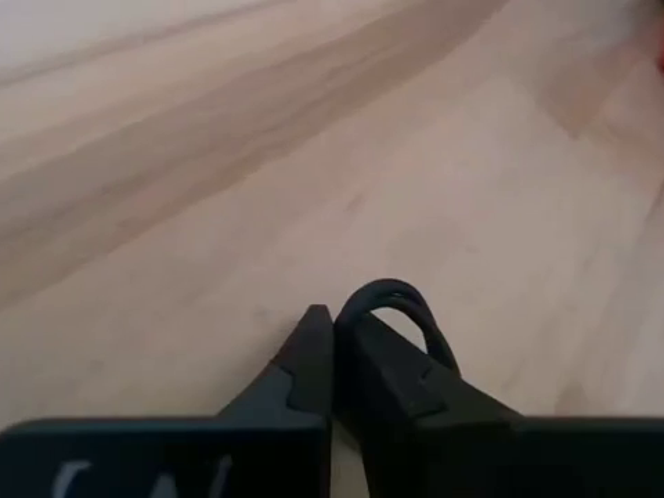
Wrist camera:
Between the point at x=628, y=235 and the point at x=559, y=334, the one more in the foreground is the point at x=559, y=334.
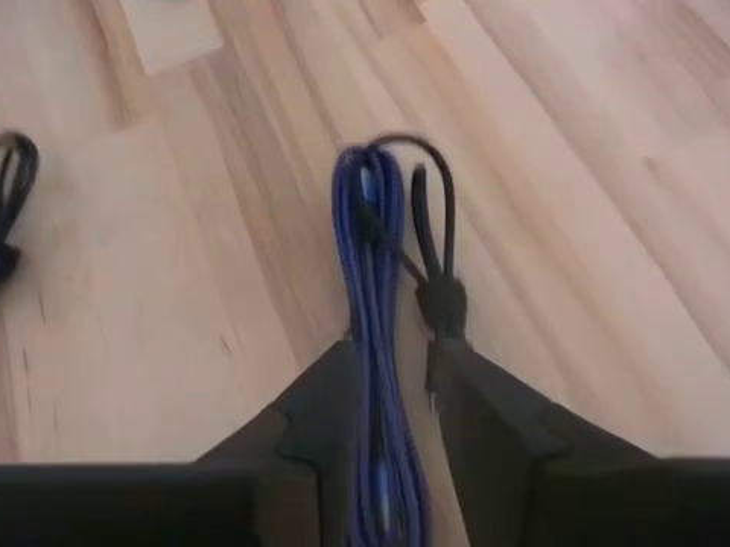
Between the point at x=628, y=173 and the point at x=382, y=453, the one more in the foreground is the point at x=382, y=453.
